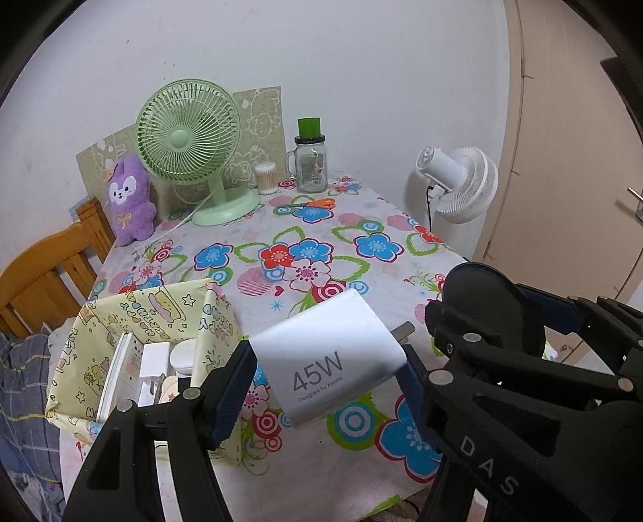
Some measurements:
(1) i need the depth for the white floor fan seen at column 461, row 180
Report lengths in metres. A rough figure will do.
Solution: Approx. 0.67 m.
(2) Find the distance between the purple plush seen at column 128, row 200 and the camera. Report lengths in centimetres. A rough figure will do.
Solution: Approx. 43 cm.
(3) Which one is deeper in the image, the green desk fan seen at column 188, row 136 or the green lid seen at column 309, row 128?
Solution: The green lid.
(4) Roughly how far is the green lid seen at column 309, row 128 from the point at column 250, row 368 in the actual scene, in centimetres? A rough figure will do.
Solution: Approx. 54 cm.
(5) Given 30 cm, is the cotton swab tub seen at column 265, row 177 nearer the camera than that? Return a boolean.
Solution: False
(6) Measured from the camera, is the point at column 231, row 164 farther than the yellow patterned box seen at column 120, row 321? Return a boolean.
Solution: True
